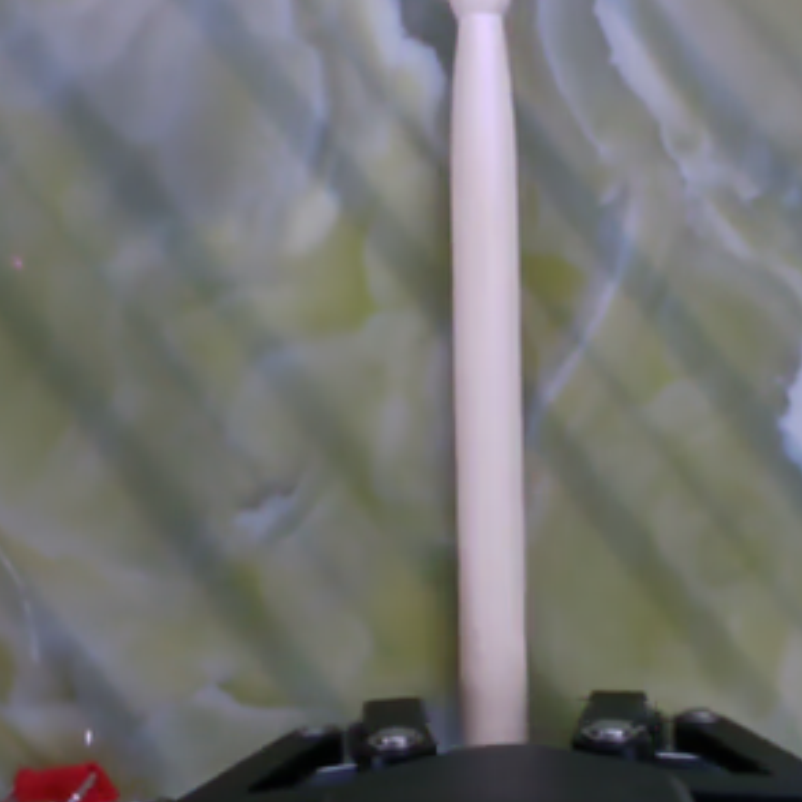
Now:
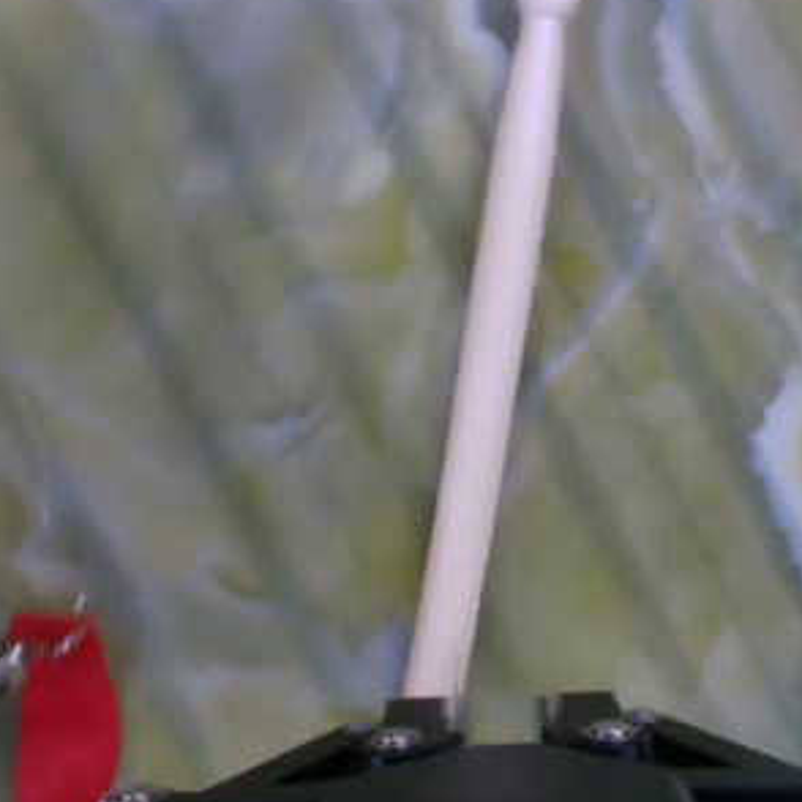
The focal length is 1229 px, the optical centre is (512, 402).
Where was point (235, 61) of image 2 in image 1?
[148, 123]
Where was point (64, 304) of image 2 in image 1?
[10, 419]
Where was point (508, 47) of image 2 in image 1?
[444, 53]
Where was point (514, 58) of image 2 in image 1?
[454, 62]
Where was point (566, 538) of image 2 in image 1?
[601, 569]
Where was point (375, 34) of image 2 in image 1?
[293, 66]
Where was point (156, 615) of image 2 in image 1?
[173, 737]
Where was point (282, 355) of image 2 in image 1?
[257, 430]
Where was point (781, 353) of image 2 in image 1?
[793, 325]
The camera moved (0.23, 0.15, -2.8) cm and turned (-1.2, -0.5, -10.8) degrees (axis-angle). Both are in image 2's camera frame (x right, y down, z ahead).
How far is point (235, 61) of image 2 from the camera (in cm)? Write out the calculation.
In image 1: (148, 123)
Lens distortion: small
Corrected for the turn = (148, 123) rotated by (1.2, 0.5, 10.8) degrees = (219, 34)
Parallax in y = 34 − 61 = -27 px
Pixels from centre = 34 − 402 = -368 px
Depth = (focal length × move down − pixels from centre × move ahead) / parallax = (1229 × 0.15 − (-368) × (-2.8)) / (-27) = (184.35 − 1030.4) / (-27) = -846.05 / (-27) = 31.3 cm
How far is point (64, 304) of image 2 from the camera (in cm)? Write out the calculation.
In image 1: (10, 419)
Lens distortion: small
Corrected for the turn = (10, 419) rotated by (1.2, 0.5, 10.8) degrees = (30, 300)
Parallax in x = 30 − 64 = -34 px
Pixels from centre = 30 − 512 = -482 px
Depth = (focal length × move right − pixels from centre × move ahead) / parallax = (1229 × 0.23 − (-482) × (-2.8)) / (-34) = (282.67 − 1349.6) / (-34) = -1066.93 / (-34) = 31.4 cm
